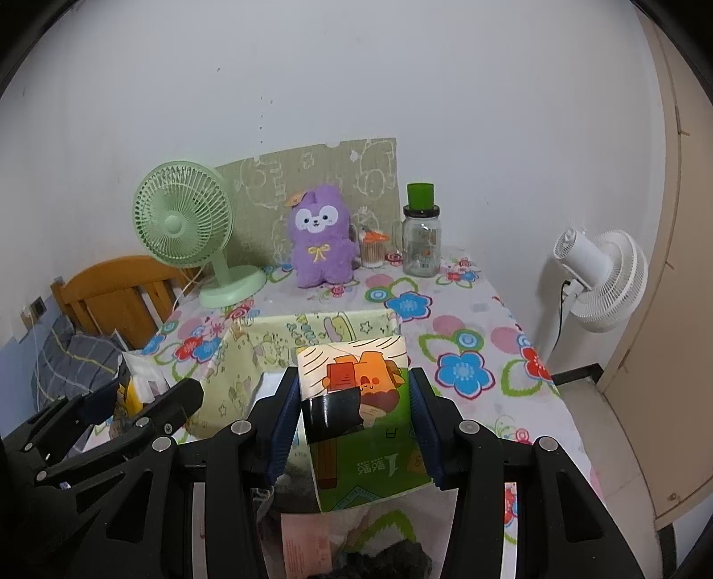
(1) I need to know which of the surface at column 198, row 189 and the surface at column 355, row 470 is farther from the camera.
Solution: The surface at column 198, row 189.
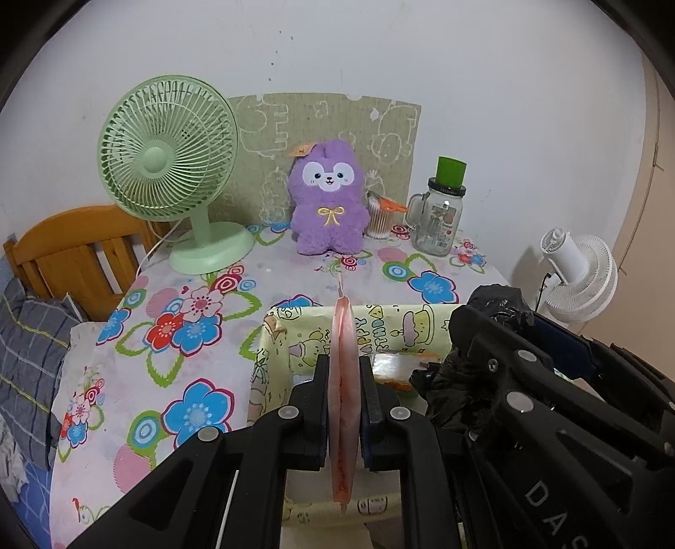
(2) I need to know which of the surface at column 212, row 278 and the surface at column 433, row 341 is farther from the camera.
Solution: The surface at column 212, row 278.
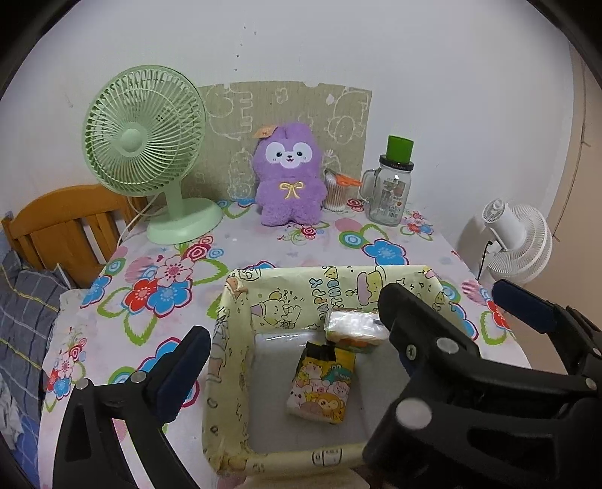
(3) I need to know which of the surface at column 426, row 318 and the surface at column 421, row 172 is farther from the camera.
Solution: The surface at column 421, row 172.
